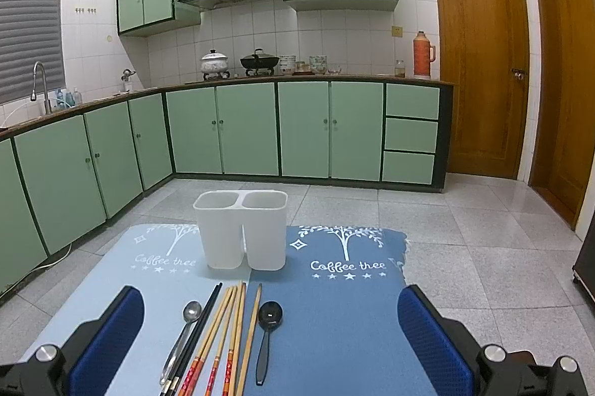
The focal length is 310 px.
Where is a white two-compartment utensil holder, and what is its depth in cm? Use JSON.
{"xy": [226, 214], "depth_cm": 48.5}
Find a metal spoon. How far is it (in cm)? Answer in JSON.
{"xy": [193, 309], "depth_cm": 43.6}
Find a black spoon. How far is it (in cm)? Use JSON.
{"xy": [269, 311], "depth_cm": 42.1}
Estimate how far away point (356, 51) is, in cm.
221.0
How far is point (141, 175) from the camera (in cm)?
212.7
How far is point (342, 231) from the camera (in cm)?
63.1
